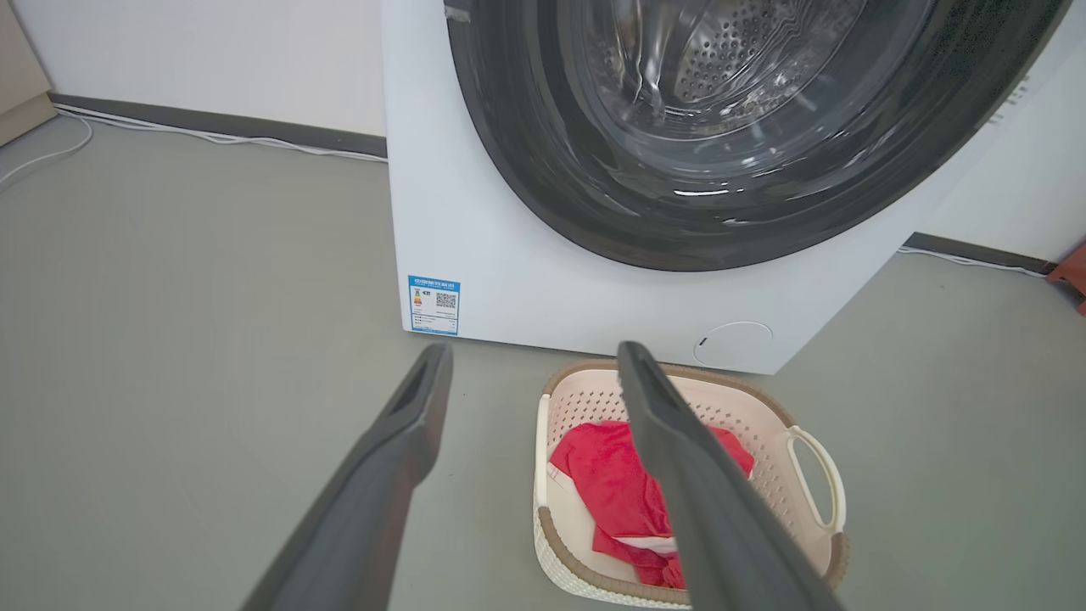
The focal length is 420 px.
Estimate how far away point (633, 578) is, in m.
0.454
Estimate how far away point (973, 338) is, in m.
1.032
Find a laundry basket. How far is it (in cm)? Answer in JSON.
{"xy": [582, 393], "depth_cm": 55.4}
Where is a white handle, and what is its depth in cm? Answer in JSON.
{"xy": [545, 400], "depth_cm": 46.9}
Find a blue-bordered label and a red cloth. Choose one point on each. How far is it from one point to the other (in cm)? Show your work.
Blue-bordered label: pixel (431, 294), depth ≈ 66.3 cm
Red cloth: pixel (594, 456), depth ≈ 57.1 cm
Difference across the image ≈ 33.9 cm
Depth difference = 66.3 - 57.1 = 9.2 cm
Straight-line distance = √(difference across the image² + depth difference²) = √(33.9² + 9.2²) = 35.1 cm
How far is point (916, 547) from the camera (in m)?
0.596
